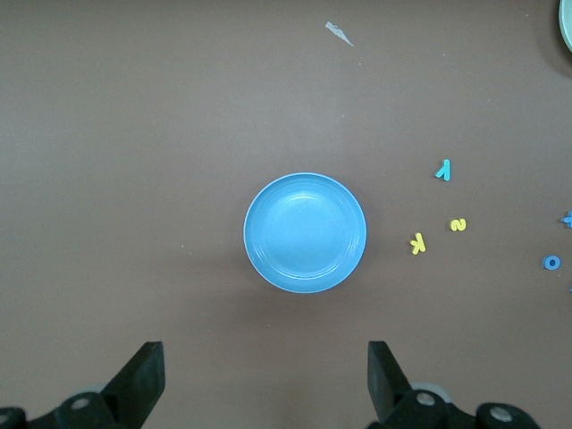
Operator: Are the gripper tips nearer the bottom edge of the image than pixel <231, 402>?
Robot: No.
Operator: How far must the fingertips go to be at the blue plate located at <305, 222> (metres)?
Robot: About 0.42 m from the blue plate located at <305, 222>.
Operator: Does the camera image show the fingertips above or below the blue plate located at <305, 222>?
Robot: The fingertips appear below the blue plate located at <305, 222> in the camera image.
